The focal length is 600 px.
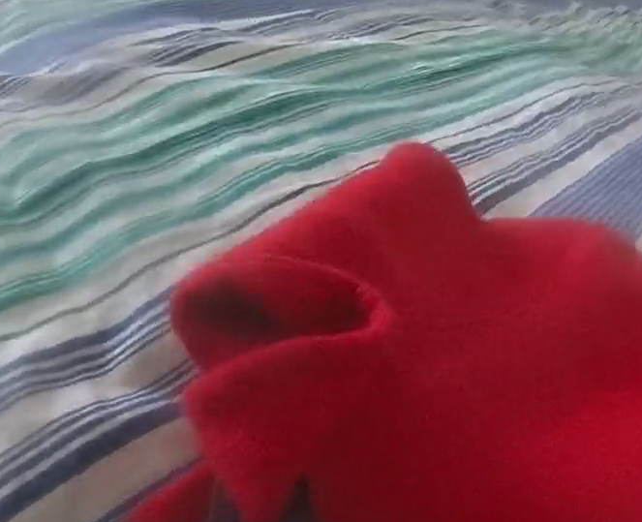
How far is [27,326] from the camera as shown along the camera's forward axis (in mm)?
180

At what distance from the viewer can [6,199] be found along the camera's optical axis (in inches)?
8.66

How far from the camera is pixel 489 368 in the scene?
16.7cm

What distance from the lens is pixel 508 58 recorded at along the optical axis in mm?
483

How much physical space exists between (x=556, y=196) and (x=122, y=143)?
230mm

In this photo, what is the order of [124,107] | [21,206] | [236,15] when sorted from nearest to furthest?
[21,206]
[124,107]
[236,15]

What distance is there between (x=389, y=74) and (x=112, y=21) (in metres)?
0.19

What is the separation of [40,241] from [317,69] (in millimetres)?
217

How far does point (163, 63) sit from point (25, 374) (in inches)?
8.66

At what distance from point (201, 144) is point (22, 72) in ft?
0.44

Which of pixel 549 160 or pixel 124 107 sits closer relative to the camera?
pixel 124 107

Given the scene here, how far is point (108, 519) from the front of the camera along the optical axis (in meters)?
0.14

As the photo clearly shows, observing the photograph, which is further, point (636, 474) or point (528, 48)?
point (528, 48)

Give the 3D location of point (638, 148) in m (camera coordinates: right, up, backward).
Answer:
(0.254, 0.096, -0.422)

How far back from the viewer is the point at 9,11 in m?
0.37

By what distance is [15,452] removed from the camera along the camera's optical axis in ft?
0.49

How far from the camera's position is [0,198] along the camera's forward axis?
22.0cm

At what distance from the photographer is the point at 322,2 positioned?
47.2cm

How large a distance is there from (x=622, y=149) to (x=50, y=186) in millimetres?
387

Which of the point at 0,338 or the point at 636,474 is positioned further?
the point at 0,338

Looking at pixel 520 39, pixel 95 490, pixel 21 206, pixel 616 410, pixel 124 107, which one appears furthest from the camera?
pixel 520 39

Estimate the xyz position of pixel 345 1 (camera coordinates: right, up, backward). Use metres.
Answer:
(0.026, 0.228, -0.486)

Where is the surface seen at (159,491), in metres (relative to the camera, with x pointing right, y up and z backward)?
(-0.043, -0.062, -0.149)
